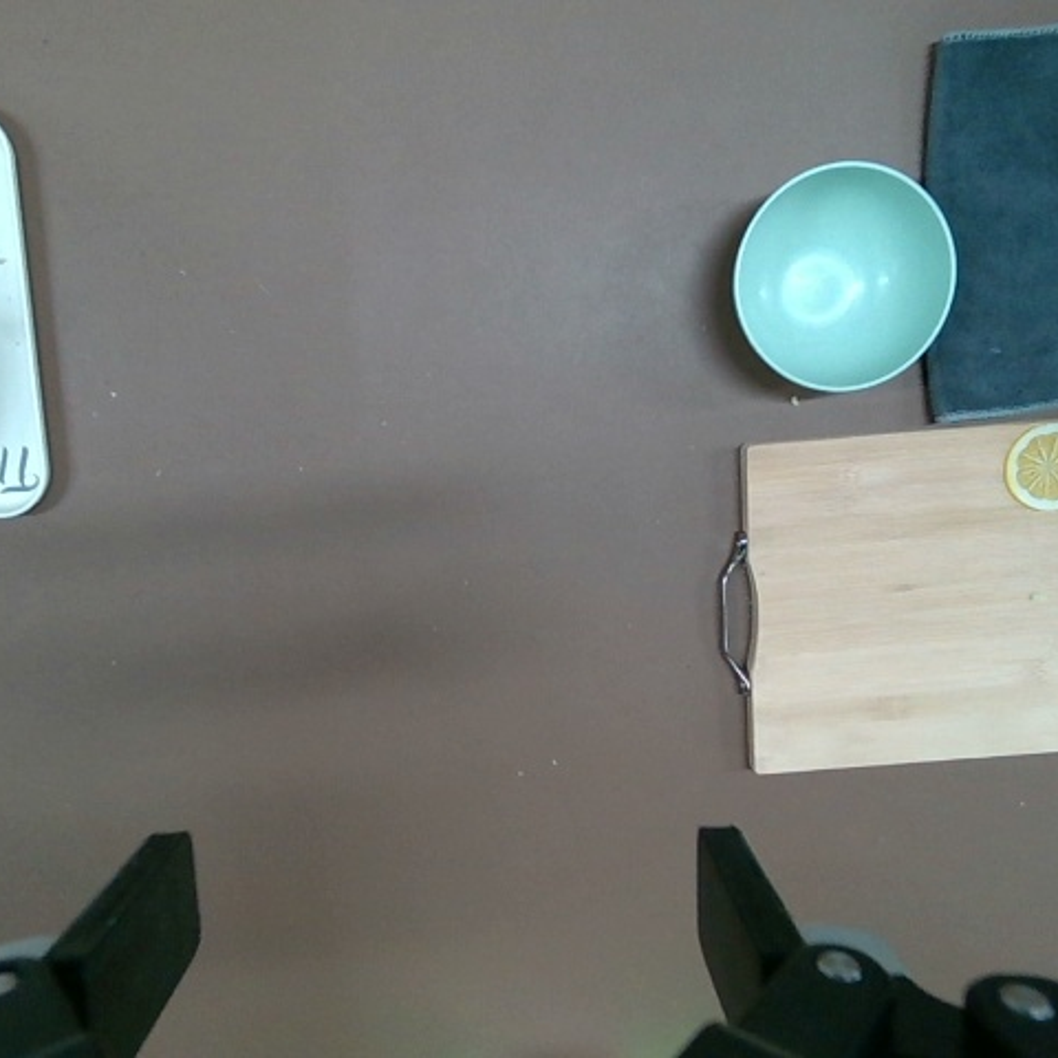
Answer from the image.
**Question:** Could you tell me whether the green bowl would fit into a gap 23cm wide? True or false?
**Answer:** true

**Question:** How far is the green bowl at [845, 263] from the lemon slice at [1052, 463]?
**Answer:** approximately 19.5cm

